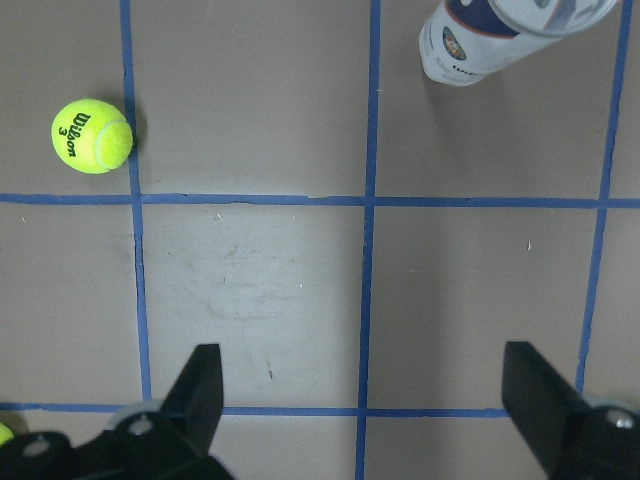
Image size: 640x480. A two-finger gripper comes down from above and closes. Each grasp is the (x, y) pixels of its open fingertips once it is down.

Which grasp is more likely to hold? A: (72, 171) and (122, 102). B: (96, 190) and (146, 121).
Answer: A

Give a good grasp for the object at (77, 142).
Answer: [[93, 88], [98, 183]]

